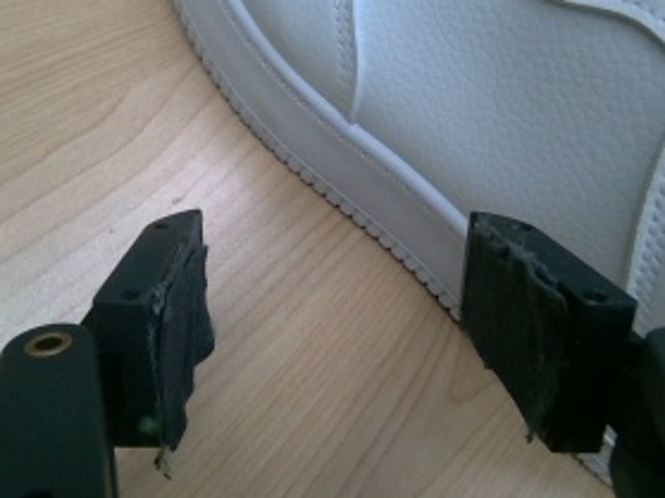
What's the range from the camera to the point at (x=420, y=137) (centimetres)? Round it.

~13 centimetres.

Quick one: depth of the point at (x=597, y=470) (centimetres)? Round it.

~16 centimetres.

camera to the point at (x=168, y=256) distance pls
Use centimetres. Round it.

~8 centimetres.

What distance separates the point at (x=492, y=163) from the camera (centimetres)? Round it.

~12 centimetres.

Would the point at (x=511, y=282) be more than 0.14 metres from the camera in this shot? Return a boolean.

False

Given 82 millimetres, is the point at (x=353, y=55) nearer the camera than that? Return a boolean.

False

